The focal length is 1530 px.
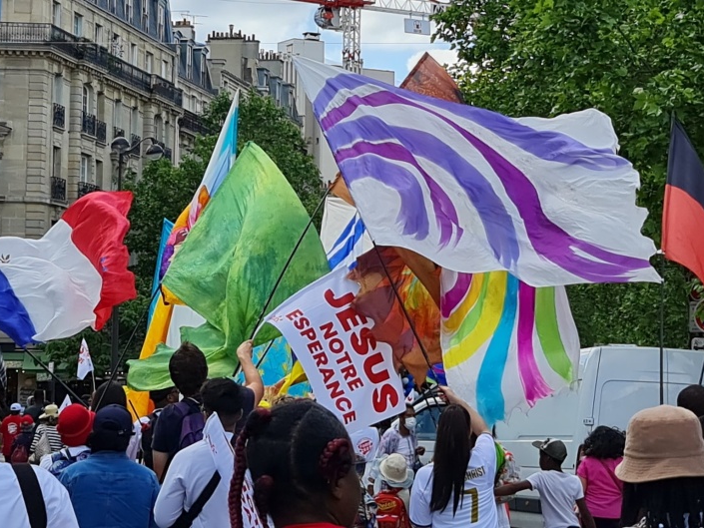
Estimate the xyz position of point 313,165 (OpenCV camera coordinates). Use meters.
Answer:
(-1.29, -3.29, 50.80)

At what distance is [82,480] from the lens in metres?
6.56

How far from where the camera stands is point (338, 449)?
3.25 meters

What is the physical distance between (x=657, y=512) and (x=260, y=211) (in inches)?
266

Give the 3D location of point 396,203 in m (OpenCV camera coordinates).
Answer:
(0.25, -0.34, 8.62)

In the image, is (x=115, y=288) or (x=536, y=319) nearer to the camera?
(x=536, y=319)

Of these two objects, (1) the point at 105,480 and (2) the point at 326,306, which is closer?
(1) the point at 105,480

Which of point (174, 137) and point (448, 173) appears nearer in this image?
point (448, 173)

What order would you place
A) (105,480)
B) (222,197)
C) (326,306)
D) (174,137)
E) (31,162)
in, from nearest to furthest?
1. (105,480)
2. (326,306)
3. (222,197)
4. (31,162)
5. (174,137)

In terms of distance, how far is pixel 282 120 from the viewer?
52.9 m

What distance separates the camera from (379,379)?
8.64m

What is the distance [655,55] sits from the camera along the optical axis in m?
19.2

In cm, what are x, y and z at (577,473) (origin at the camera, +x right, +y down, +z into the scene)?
(168, 156, 1135)

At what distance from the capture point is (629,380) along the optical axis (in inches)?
549

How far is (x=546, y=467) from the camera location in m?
10.6

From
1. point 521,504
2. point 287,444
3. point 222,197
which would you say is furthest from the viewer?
point 521,504

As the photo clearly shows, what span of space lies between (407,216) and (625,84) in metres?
11.2

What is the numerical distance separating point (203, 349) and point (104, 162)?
50.4 metres

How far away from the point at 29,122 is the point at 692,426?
52.0m

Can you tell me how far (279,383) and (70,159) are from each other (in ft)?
154

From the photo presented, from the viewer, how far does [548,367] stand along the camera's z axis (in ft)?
29.1

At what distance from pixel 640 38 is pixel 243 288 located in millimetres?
11015

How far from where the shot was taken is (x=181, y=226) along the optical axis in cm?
1402
